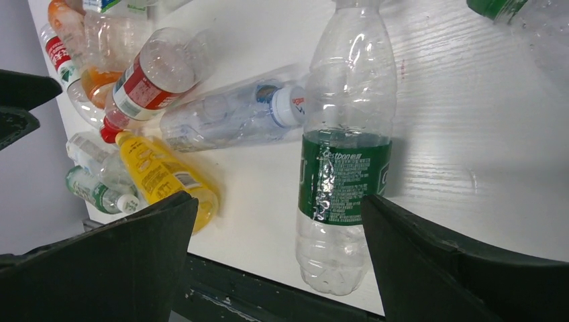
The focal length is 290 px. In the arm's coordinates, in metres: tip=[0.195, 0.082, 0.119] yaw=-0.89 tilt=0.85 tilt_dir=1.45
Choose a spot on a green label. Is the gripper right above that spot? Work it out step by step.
Green label: at (342, 172)
Spot straight below the gripper: (327, 169)
Gap right in the image ≈ 0.009 m
Gap up in the image ≈ -0.001 m
Image right, in the arm's axes = (cos(yaw), sin(yaw)) = (cos(-0.89), sin(-0.89)) = (0.629, -0.777)
Image up, in the arm's axes = (-sin(yaw), cos(yaw)) = (0.777, 0.629)
Move = gap right × image right + gap up × image up = 0.009 × (0.629, -0.777) + (-0.001) × (0.777, 0.629) = (0.005, -0.008) m
New position = tip + move = (0.195, 0.082) + (0.005, -0.008) = (0.200, 0.074) m
Distance to move = √(0.005² + (-0.008)²) = 0.009 m
Lined up (within 0.02 m)? 0.009 < 0.02, so yes
